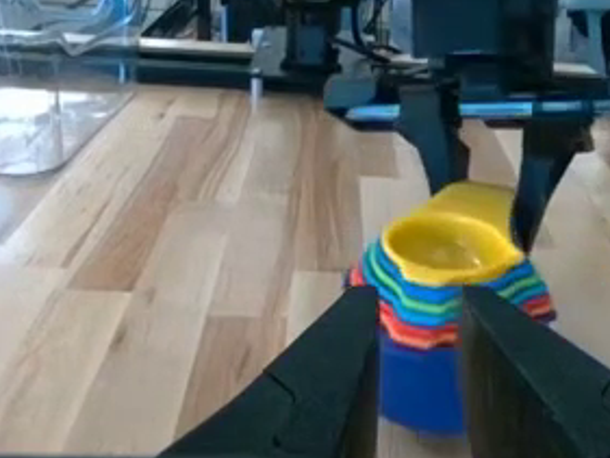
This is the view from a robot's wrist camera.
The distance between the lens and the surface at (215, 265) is 436 mm.
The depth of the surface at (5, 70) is 496 mm.
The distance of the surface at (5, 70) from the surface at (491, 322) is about 482 mm.
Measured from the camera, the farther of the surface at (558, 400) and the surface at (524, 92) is the surface at (524, 92).
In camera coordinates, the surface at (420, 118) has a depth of 355 mm.
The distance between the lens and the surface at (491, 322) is 90 mm.
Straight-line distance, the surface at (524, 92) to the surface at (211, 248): 219 mm.
